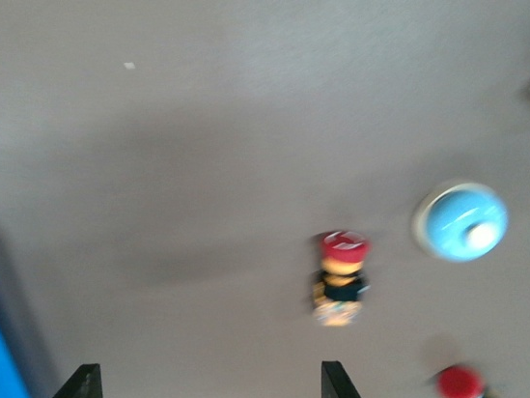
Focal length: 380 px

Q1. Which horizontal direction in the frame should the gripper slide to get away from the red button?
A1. Left

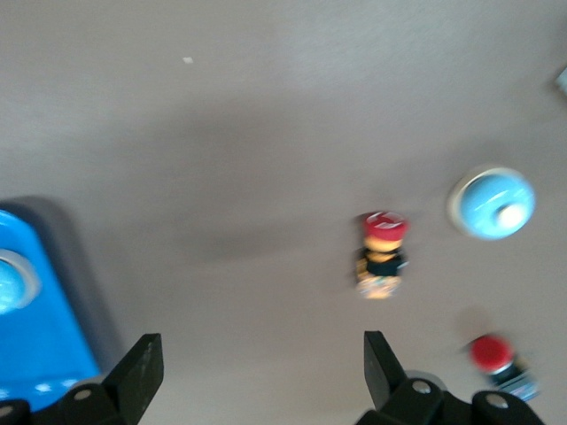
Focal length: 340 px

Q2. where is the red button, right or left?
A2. Right

